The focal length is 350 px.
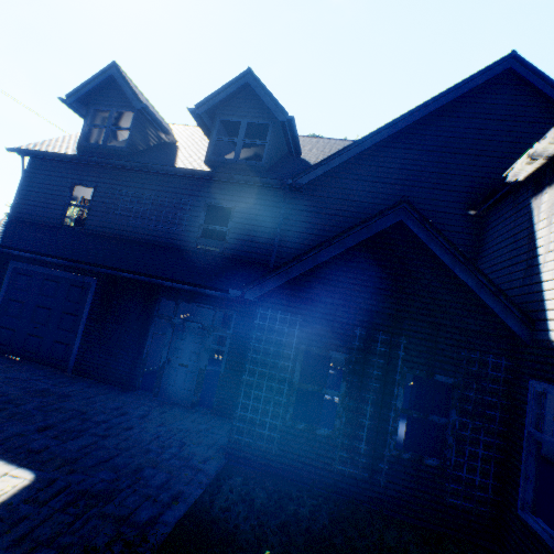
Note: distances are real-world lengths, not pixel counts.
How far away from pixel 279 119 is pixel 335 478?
944 cm

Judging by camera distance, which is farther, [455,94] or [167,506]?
[455,94]

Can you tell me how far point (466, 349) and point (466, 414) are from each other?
3.84 ft

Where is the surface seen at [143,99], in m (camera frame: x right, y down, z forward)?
(-4.84, -6.44, 12.34)

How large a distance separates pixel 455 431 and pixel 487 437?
1.78 ft

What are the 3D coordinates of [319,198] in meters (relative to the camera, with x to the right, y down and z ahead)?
(1.25, -2.33, 10.33)

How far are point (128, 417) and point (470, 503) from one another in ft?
23.6

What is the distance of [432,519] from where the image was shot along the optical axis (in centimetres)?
659

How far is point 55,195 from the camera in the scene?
11.9 meters

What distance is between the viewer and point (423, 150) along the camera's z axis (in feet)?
32.9

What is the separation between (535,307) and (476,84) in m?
6.83

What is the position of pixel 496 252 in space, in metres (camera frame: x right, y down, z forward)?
(5.07, -0.58, 8.29)

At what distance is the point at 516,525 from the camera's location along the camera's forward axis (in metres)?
5.88

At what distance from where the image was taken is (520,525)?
576 cm

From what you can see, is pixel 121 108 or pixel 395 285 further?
pixel 121 108

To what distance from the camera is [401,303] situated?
7.17m

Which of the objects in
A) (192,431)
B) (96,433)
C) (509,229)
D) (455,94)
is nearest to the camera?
(96,433)

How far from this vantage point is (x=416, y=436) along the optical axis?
23.5 feet

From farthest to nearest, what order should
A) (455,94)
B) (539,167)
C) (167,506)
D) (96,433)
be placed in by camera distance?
(455,94)
(96,433)
(539,167)
(167,506)

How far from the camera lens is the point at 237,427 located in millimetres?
7370

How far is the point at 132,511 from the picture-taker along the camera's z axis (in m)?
5.02

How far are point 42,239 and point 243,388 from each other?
8.34 m

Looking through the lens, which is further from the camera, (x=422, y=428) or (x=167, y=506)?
(x=422, y=428)
